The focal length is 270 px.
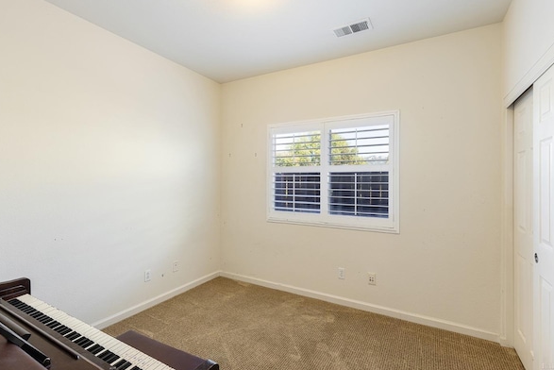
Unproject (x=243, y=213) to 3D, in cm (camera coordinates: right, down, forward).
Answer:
(-47, 40, 377)

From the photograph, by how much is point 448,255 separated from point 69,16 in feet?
13.2

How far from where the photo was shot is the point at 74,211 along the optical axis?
233 centimetres

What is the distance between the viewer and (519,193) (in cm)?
216

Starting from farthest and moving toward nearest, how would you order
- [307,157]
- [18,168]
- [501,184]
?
[307,157]
[501,184]
[18,168]

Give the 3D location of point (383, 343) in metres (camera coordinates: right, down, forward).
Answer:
(0.91, 1.36, 2.36)

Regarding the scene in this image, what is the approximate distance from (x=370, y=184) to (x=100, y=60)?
117 inches

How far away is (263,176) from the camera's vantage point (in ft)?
11.9

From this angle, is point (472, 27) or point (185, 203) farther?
point (185, 203)

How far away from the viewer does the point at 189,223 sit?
348cm

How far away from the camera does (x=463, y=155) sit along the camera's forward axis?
98.9 inches

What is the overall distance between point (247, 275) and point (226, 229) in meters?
0.71

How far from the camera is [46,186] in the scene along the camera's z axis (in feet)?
7.08

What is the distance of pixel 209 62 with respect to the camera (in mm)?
3213

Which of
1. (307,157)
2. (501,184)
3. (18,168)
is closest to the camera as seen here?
(18,168)

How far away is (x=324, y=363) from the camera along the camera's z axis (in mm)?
2086

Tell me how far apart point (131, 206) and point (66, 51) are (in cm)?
150

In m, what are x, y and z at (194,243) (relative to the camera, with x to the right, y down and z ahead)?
(-1.09, 0.77, 3.57)

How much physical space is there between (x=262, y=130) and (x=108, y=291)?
8.16 ft

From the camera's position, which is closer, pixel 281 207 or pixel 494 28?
pixel 494 28

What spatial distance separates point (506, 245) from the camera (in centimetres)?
232

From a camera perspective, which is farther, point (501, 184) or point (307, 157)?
point (307, 157)

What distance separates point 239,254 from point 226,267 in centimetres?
32
